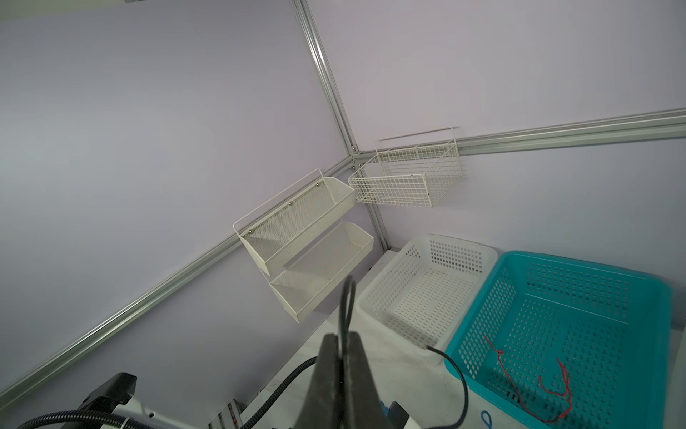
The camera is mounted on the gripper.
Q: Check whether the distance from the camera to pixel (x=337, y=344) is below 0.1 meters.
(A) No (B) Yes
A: (B)
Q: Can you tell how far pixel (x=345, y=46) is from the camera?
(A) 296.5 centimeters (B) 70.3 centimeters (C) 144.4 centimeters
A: (B)
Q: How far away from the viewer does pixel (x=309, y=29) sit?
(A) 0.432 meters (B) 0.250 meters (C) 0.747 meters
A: (C)
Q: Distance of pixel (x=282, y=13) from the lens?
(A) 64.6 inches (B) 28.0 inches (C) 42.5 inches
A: (B)
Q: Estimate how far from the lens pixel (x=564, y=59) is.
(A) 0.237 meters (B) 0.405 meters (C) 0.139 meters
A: (B)
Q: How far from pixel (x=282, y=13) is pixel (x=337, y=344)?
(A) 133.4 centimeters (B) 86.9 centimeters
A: (B)
